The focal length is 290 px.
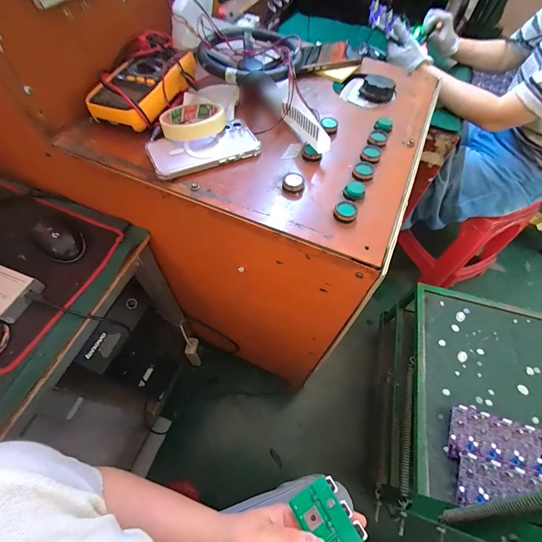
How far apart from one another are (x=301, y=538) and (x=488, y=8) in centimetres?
198.8

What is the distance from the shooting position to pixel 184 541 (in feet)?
0.998

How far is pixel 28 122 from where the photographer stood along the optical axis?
405 mm

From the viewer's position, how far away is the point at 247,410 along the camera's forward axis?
1013 millimetres

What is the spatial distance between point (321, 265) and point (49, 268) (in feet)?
1.439

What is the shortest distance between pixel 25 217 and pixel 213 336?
55.0 centimetres

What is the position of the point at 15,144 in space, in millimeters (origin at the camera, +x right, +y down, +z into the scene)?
(-417, -206, 476)

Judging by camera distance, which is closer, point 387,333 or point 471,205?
point 471,205

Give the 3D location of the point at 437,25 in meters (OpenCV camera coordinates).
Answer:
(0.465, -0.685, 0.814)

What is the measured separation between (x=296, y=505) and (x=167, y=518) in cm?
14.7

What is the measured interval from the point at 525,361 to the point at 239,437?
2.851 feet

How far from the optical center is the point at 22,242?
1.599ft

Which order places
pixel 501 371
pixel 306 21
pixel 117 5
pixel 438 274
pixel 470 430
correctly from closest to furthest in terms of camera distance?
pixel 117 5 → pixel 470 430 → pixel 501 371 → pixel 306 21 → pixel 438 274

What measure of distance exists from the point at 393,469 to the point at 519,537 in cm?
40.8

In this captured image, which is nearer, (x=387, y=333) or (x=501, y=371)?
(x=501, y=371)

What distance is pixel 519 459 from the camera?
626 millimetres

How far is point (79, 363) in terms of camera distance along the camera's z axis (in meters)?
0.571

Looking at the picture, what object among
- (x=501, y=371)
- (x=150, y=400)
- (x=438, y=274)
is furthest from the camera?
(x=438, y=274)

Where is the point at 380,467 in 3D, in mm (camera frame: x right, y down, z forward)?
(293, 528, 784)

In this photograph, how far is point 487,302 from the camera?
33.53 inches

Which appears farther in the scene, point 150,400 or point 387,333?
point 387,333

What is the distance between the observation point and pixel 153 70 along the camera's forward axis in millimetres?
458

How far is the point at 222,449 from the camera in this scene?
3.198 feet
